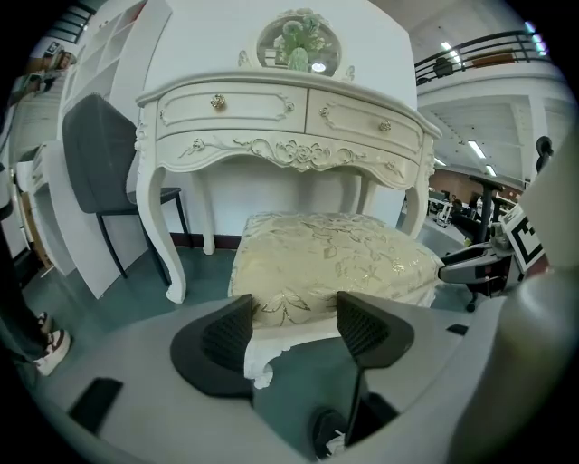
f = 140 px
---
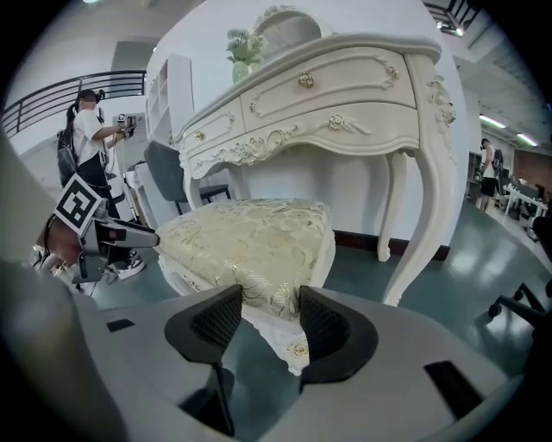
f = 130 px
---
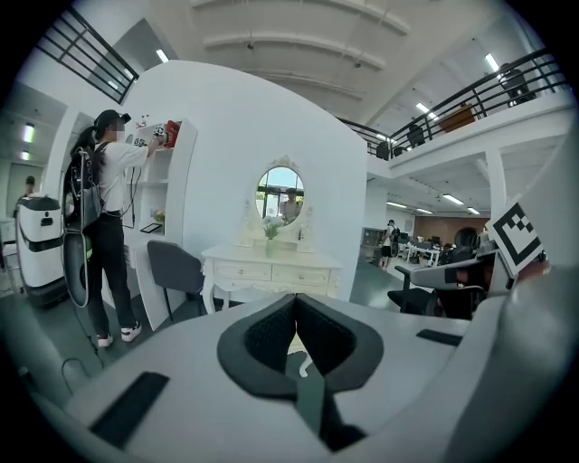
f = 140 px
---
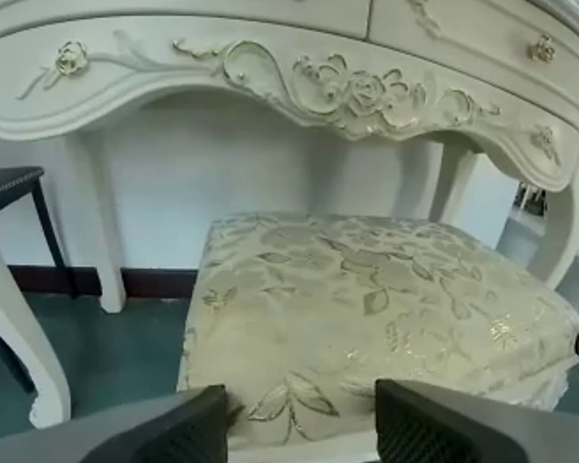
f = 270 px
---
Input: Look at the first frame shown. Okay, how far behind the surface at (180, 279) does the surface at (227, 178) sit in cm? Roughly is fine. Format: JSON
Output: {"result_cm": 24}
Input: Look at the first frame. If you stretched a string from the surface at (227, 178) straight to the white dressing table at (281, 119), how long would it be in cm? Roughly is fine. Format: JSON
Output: {"result_cm": 53}
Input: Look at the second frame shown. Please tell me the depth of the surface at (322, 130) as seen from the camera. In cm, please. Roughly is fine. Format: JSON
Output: {"result_cm": 22}
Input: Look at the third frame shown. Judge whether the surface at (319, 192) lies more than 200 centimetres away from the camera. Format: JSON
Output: {"result": false}
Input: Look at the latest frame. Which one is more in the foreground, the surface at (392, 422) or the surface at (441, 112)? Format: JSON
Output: {"result": "surface at (392, 422)"}
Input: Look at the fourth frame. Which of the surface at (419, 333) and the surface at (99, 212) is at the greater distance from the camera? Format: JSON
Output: {"result": "surface at (99, 212)"}
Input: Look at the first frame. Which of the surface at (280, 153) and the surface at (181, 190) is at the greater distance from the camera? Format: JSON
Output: {"result": "surface at (181, 190)"}
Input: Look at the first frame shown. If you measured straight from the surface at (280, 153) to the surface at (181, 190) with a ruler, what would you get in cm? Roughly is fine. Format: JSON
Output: {"result_cm": 71}
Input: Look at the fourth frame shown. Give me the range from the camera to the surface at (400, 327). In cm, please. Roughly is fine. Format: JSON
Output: {"result_cm": 11}
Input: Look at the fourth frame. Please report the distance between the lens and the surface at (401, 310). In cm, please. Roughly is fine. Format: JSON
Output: {"result_cm": 12}
